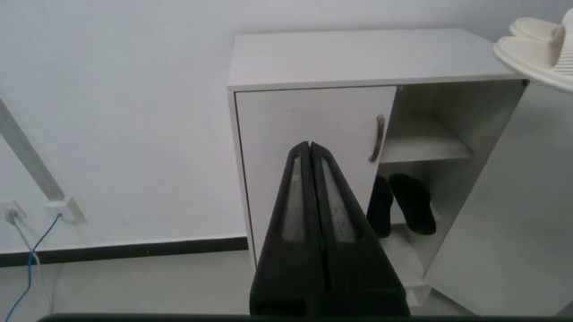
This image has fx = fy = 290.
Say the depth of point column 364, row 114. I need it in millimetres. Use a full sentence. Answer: The estimated depth of point column 364, row 114 from the camera is 477 millimetres.
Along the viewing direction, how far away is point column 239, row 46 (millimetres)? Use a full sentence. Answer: In camera coordinates, point column 239, row 46 has a depth of 572 millimetres.
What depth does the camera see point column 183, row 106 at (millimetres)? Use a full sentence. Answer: From the lens, point column 183, row 106 is about 748 millimetres away.
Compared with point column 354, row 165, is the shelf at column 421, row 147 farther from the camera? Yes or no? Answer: Yes.
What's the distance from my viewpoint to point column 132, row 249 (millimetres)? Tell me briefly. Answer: The depth at point column 132, row 249 is 1065 millimetres.
